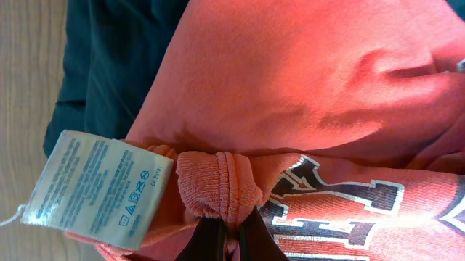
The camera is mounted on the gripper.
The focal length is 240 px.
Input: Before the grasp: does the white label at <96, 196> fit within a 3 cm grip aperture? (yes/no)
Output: no
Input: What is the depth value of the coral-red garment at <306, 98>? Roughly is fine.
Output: The coral-red garment at <306, 98> sits about 9 cm away.
